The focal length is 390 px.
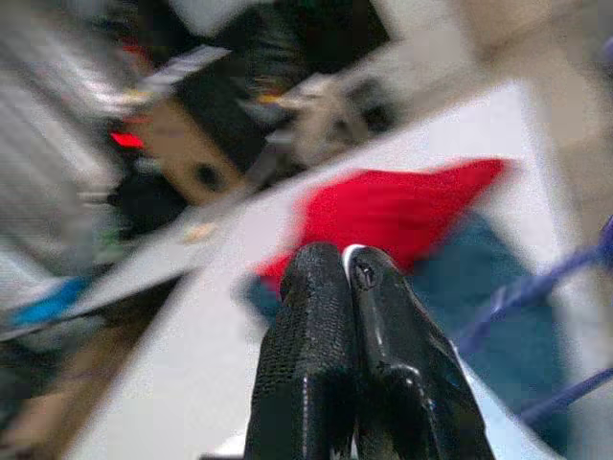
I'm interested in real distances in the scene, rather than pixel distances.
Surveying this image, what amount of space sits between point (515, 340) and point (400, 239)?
157mm

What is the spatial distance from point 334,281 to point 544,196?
0.43 m

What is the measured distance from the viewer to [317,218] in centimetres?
47.5

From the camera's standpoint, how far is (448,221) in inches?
17.07

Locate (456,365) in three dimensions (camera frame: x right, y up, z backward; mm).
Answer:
(24, -23, -64)

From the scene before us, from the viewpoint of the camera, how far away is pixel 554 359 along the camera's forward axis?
0.28 m

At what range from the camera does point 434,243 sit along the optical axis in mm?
432

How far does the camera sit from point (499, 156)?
20.52 inches

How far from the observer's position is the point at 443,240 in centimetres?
42.9

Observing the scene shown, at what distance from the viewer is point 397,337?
2.41 inches

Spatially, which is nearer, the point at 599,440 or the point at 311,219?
the point at 599,440

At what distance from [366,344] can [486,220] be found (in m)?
0.38

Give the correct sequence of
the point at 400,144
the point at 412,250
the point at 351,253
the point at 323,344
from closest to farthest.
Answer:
the point at 323,344
the point at 351,253
the point at 412,250
the point at 400,144

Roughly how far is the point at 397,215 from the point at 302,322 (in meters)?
0.38

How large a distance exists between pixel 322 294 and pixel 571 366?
0.957ft

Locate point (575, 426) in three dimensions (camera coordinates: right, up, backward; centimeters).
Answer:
(17.2, -12.9, -24.9)

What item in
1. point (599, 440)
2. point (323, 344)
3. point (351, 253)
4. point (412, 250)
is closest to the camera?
point (323, 344)

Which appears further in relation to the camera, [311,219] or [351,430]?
[311,219]

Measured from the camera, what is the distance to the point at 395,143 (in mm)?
800

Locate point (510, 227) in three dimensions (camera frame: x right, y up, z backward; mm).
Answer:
(216, 1, -416)

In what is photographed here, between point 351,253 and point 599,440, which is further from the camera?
point 599,440

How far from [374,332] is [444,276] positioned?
36.7 centimetres

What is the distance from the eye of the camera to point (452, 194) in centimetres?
44.5
